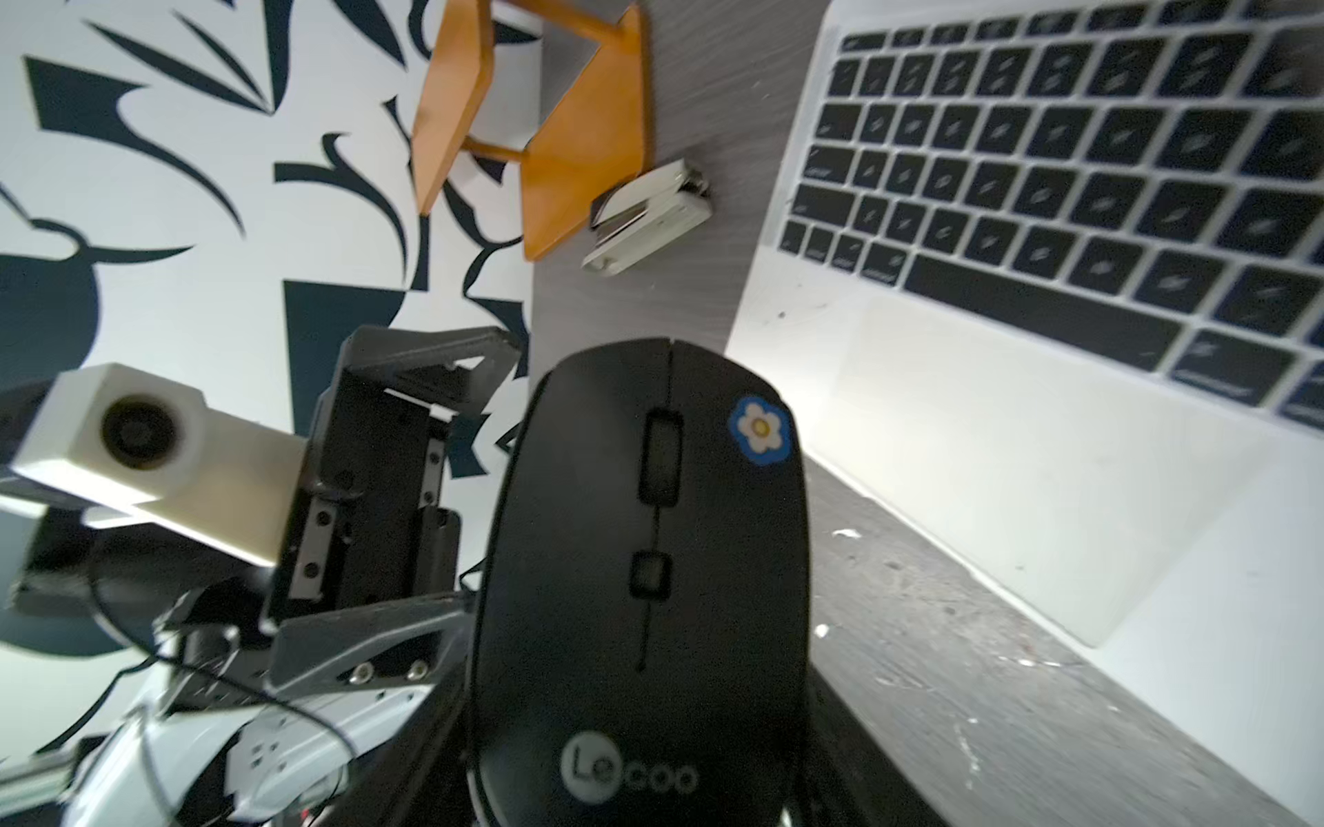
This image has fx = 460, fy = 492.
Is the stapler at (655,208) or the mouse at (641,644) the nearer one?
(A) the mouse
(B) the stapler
(A) the mouse
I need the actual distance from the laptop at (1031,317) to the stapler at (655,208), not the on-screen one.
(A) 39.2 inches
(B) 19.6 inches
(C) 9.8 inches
(C) 9.8 inches
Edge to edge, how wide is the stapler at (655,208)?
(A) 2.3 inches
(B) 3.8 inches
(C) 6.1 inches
(A) 2.3 inches
